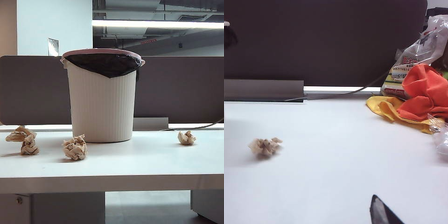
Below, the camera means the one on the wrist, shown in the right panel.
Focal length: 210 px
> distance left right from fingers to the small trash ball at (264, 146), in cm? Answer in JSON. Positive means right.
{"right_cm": -8.3}
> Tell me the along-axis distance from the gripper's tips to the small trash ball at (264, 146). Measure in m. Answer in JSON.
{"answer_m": 0.261}
